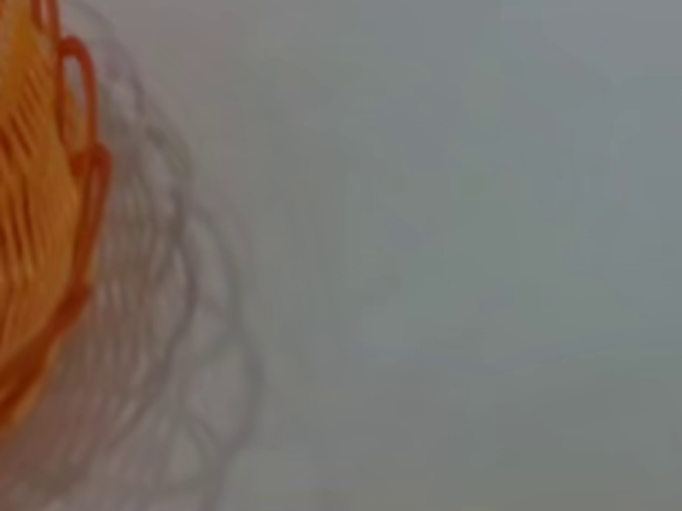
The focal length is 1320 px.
From where the picture was taken, the spot at pixel [661, 9] is about 33 cm away.
The camera is separated from the spot at pixel [580, 361] by 27 cm.
The spot at pixel [143, 367] is at a depth of 28 cm.
